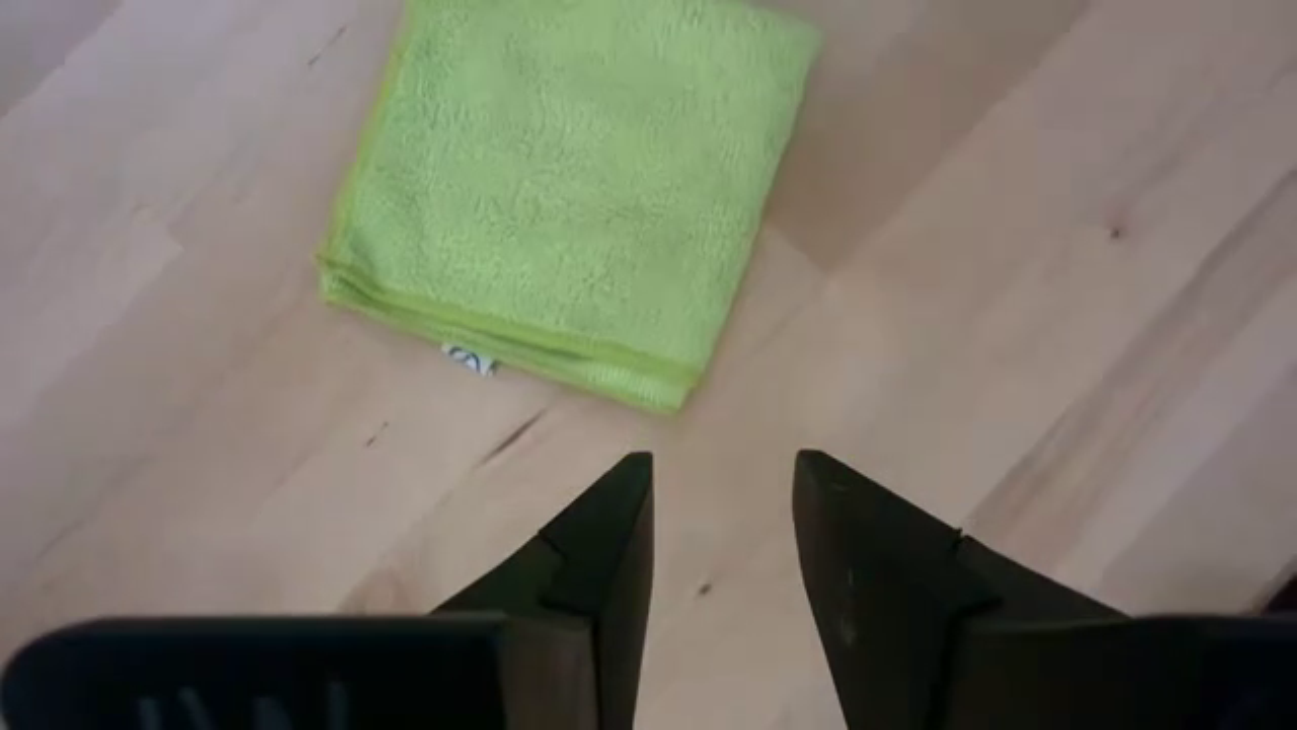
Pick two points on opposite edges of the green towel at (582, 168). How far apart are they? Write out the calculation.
Real size ≈ 14.7 cm
Endpoints: (380, 100), (756, 227)
Size in the image = √((756 − 380)² + (227 − 100)²) = 397 px
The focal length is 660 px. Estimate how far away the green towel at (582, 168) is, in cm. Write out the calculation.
Depth = focal length × real size ÷ size in the image = 660 × 14.7 ÷ 397 = 24.4 cm
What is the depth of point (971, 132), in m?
0.247
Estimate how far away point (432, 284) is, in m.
0.238
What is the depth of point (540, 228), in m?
0.239
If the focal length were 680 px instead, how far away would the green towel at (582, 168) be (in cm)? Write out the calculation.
Depth = focal length × real size ÷ size in the image = 680 × 14.7 ÷ 397 = 25.2 cm
